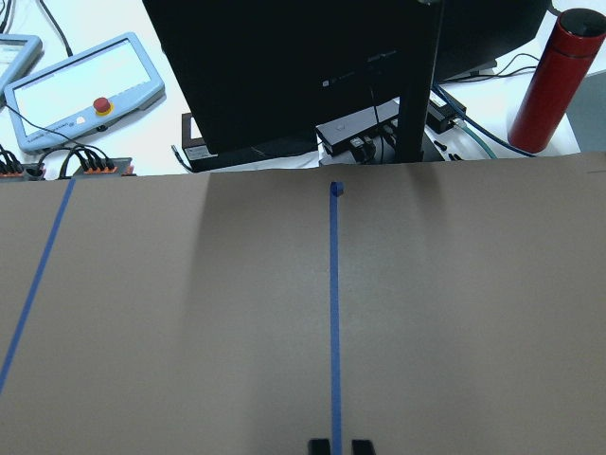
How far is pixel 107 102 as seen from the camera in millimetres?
834

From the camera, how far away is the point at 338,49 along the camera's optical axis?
0.531m

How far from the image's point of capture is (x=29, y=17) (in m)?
1.060

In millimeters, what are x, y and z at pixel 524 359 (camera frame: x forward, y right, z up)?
(471, 237, -144)

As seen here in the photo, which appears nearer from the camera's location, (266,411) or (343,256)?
(266,411)

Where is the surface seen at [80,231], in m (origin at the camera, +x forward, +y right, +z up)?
(0.619, -0.317, -0.008)

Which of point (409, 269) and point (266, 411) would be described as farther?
point (409, 269)

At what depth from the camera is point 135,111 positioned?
871mm

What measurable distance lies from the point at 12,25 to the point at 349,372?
1.145m

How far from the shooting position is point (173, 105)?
0.870 m

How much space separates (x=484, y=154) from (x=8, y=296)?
74.8 centimetres

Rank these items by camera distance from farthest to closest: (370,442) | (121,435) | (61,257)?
(61,257), (121,435), (370,442)

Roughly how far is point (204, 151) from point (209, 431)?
1.461 ft

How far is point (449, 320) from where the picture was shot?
0.500m

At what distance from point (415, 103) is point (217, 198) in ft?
0.971

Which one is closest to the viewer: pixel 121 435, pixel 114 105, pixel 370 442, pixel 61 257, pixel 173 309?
pixel 370 442

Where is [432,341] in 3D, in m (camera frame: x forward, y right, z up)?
(0.491, 0.144, -0.130)

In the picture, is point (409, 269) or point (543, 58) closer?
point (409, 269)

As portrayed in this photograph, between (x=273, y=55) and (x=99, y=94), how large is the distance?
1.709ft

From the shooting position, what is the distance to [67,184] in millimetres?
667

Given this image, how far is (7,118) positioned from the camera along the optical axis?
0.902 metres

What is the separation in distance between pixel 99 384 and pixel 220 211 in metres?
0.258

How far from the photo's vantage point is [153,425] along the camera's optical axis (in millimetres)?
477
